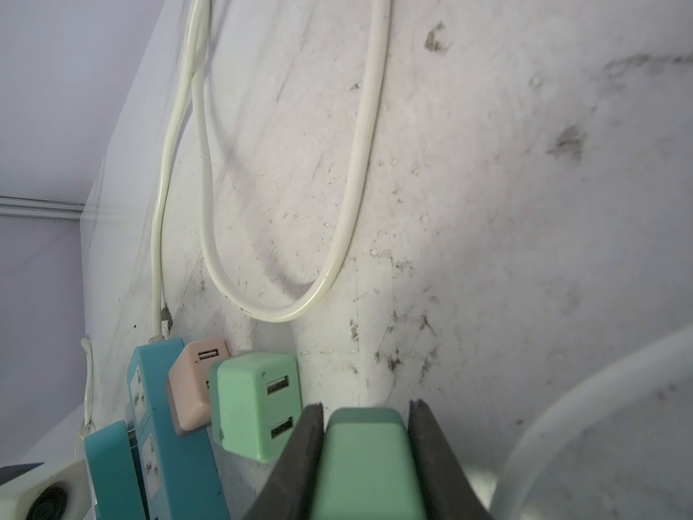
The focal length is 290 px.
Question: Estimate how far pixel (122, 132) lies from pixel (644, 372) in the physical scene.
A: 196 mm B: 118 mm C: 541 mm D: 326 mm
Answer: C

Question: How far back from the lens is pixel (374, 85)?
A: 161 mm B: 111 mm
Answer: B

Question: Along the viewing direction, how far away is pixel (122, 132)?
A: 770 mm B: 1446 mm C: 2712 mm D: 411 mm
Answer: D

